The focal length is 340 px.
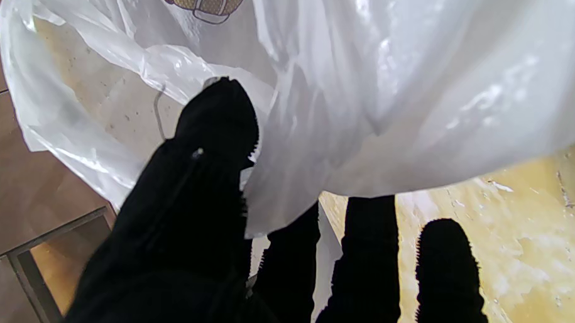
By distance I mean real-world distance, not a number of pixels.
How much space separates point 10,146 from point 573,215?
0.624 metres

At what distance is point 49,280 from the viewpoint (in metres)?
0.465

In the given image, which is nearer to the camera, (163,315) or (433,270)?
(163,315)

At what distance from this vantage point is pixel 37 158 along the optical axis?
1.555 ft

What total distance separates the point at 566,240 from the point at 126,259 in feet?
0.764

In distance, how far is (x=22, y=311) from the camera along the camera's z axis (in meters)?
0.441

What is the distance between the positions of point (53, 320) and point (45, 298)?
34 millimetres

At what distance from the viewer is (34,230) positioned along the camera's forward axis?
461mm

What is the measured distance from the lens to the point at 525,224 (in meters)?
0.224

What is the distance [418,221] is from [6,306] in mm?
543

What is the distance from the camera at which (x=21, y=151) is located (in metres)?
0.469

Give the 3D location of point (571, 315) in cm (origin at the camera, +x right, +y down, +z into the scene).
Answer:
(16.9, 9.3, 22.3)

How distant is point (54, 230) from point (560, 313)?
0.575 m

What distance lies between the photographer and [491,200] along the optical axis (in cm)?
24.1

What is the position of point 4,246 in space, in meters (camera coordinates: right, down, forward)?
(-0.405, 0.122, 0.444)

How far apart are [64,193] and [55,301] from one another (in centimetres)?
15.7

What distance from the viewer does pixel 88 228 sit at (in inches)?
19.31

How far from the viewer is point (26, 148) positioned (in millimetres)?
471

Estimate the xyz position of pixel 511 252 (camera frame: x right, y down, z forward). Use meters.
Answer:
(0.147, 0.060, 0.244)
